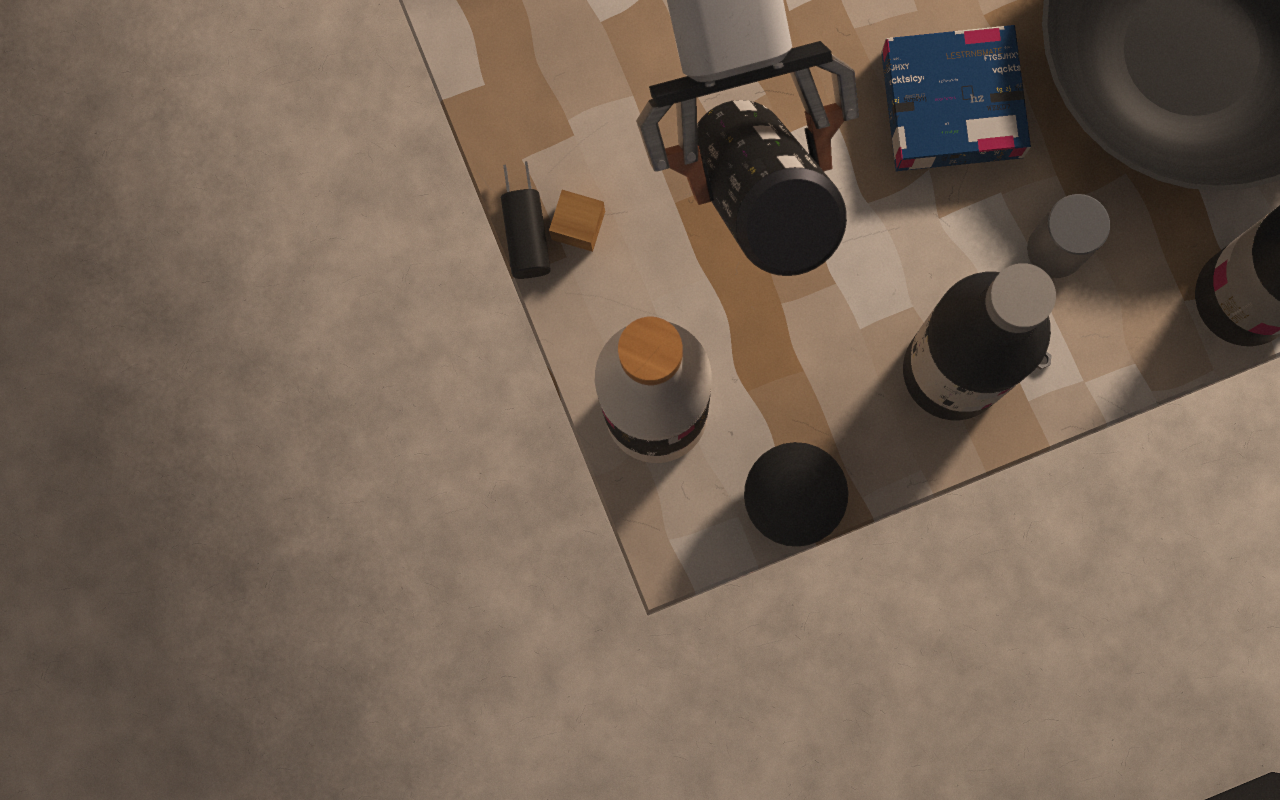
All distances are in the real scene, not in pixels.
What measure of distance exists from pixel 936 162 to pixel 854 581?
0.892m

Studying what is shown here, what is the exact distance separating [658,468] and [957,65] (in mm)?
291

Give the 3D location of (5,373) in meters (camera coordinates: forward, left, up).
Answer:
(2.015, 0.656, 0.027)

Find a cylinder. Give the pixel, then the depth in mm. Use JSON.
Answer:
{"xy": [1068, 235], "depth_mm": 1075}

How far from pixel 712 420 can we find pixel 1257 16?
402 mm

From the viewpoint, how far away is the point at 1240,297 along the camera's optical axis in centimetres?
105.9

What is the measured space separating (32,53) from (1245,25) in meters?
1.359

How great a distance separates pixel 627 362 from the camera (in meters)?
0.904

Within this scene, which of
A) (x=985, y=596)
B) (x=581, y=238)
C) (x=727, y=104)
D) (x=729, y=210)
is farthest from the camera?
(x=985, y=596)

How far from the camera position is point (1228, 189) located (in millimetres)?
1093

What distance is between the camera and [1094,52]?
1148 mm

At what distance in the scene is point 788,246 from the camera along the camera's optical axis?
91.3 cm

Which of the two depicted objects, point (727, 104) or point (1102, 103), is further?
point (1102, 103)

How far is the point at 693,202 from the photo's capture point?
3.773 ft

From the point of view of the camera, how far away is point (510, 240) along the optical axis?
112.5cm

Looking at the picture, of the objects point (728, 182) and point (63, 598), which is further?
point (63, 598)

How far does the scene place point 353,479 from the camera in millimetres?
1993

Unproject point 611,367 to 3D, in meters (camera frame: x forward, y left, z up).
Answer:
(0.971, 0.014, 0.016)

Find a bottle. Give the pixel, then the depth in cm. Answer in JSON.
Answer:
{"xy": [980, 341], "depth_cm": 96.0}
